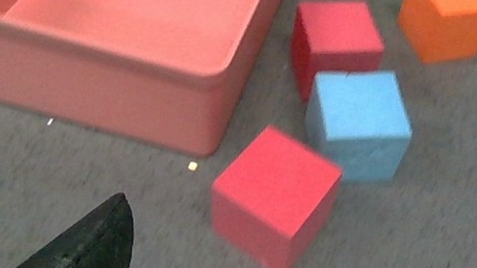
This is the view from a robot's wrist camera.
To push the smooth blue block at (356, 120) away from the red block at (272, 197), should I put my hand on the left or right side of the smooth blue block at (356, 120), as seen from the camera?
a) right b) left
b
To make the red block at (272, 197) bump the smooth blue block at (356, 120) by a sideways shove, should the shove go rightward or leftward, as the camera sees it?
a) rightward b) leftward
a
